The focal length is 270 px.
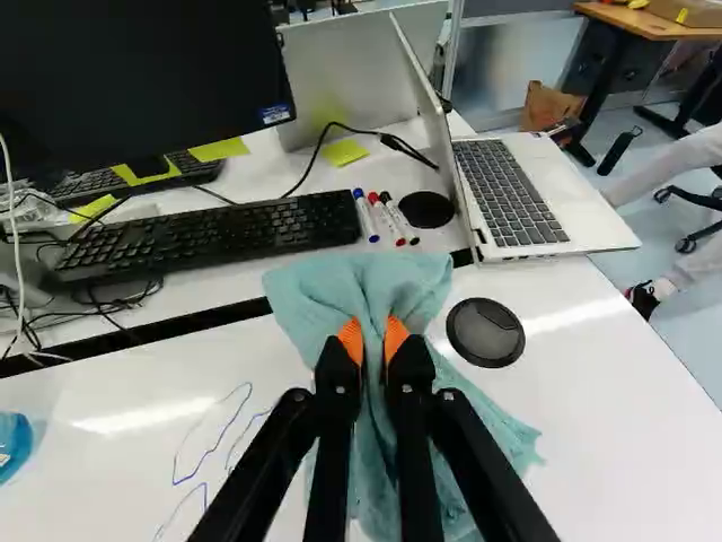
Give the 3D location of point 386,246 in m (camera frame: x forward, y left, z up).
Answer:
(0.400, -0.023, 0.052)

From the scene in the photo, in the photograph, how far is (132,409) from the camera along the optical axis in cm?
29.1

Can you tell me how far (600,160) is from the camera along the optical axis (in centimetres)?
174.0

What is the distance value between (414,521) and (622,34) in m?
2.336

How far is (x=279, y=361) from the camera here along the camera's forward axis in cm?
31.3

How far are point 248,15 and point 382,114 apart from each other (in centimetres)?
35.4

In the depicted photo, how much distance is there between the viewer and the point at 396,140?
56.1 cm

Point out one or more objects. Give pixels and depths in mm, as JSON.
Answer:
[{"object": "green towel", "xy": [327, 281], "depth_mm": 168}, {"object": "open laptop", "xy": [514, 198], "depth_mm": 424}, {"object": "keyboard", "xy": [214, 236], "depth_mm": 393}]

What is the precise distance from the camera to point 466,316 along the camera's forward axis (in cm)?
33.2

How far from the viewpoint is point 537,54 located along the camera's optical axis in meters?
1.730

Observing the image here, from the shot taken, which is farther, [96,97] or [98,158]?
[98,158]

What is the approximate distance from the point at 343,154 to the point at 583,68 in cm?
211.9

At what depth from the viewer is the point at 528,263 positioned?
37.4cm

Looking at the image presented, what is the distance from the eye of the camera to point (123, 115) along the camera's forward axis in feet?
0.939

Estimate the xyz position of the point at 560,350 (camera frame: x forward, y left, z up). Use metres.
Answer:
(0.303, -0.215, -0.079)

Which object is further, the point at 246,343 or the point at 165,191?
the point at 165,191

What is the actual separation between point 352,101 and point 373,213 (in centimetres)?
25.1

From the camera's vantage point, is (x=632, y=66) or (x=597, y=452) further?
(x=632, y=66)
